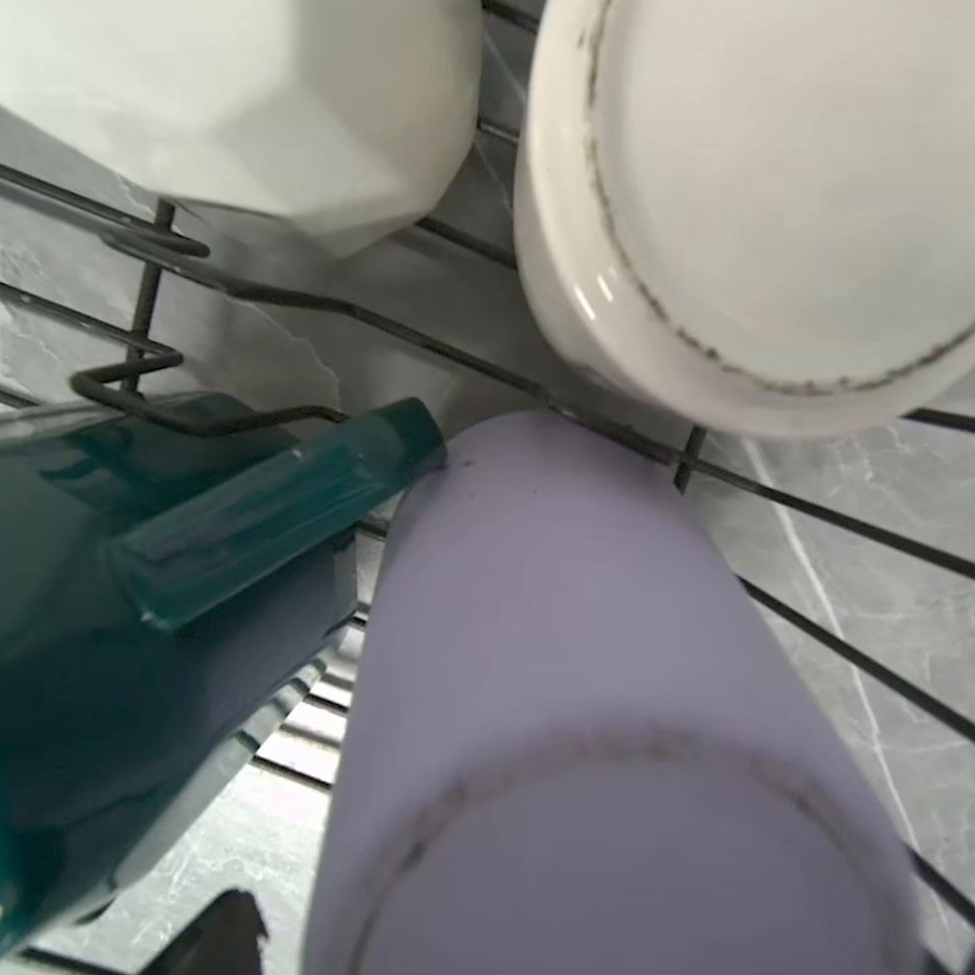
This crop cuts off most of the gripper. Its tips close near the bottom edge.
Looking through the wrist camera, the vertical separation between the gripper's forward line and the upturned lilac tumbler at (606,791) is 4 cm up.
